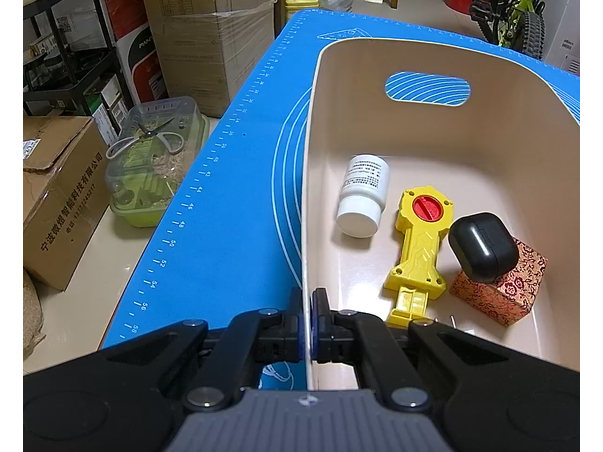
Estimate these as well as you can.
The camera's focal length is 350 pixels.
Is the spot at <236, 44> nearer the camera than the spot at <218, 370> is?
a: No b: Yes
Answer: a
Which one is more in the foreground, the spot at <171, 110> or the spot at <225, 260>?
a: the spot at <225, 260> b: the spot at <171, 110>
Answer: a
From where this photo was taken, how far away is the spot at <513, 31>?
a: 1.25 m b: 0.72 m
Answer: b
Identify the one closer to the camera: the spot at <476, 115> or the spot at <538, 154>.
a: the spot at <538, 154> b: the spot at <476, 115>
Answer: a
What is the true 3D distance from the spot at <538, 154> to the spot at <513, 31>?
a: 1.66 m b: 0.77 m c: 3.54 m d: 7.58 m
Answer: b
